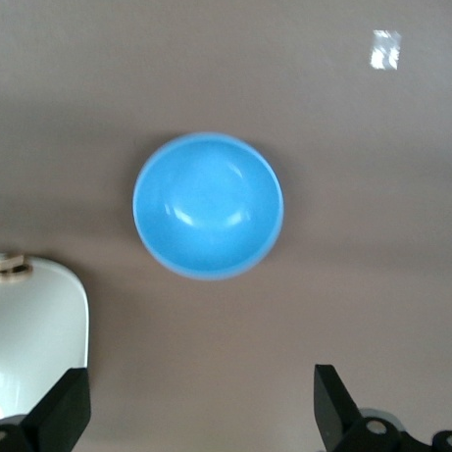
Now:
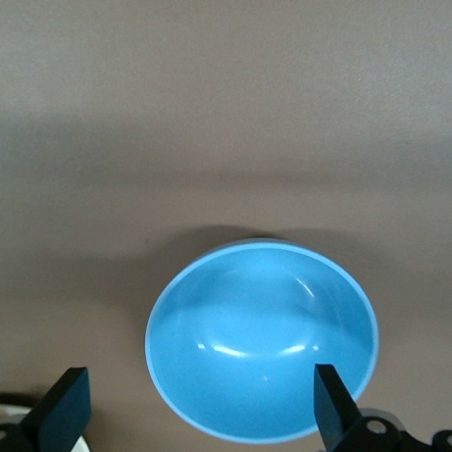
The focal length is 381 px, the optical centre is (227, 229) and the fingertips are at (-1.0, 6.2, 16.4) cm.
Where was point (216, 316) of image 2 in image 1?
[180, 191]
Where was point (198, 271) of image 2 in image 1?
[169, 154]
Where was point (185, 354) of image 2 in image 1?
[159, 216]
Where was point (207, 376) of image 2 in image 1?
[174, 236]
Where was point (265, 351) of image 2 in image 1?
[213, 220]
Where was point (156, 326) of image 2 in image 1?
[140, 194]
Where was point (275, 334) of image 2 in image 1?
[219, 207]
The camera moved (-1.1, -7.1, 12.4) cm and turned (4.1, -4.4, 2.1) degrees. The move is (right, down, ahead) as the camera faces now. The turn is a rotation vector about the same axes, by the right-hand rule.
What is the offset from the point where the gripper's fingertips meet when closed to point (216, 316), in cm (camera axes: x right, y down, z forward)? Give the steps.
Match in image 1: (180, 191)
Lens distortion: small
Corrected for the turn = (180, 191) rotated by (-4.1, 4.4, -2.1) degrees = (209, 220)
Disparity in y = 220 - 316 = -96 px
Pixels from centre = 220 - 229 = -9 px
Depth = (focal length · move down - pixels from centre · move ahead) / disparity = (381 · (-7.1) - (-9) · 12.4) / (-96) = (-2705.1 - (-111.6)) / (-96) = -2593.5 / (-96) = 27.0 cm
Right of the camera = (x - centre x) · depth / focal length = (216 - 227) · 27.0 / 381 = -0.8 cm
Down from the camera = (y - centre y) · depth / focal length = (316 - 229) · 27.0 / 381 = 6.2 cm
Offset = (right, down, depth) - fingertips = (-0.8, 6.2, 27.0) - (-1.0, 6.2, 16.4) = (0.2, 0.0, 10.6) cm
Between the fingers? no
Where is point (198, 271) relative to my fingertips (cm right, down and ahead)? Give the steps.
Match in image 1: (169, 154)
Lens distortion: small
Corrected for the turn = (169, 154) rotated by (-4.1, 4.4, -2.1) degrees = (197, 184)
Disparity in y = 184 - 271 = -87 px
Pixels from centre = 184 - 229 = -45 px
Depth = (focal length · move down - pixels from centre · move ahead) / disparity = (381 · (-7.1) - (-45) · 12.4) / (-87) = (-2705.1 - (-558)) / (-87) = -2147.1 / (-87) = 24.7 cm
Right of the camera = (x - centre x) · depth / focal length = (198 - 227) · 24.7 / 381 = -1.9 cm
Down from the camera = (y - centre y) · depth / focal length = (271 - 229) · 24.7 / 381 = 2.7 cm
Offset = (right, down, depth) - fingertips = (-1.9, 2.7, 24.7) - (-1.0, 6.2, 16.4) = (-0.9, -3.5, 8.3) cm
Between the fingers? no
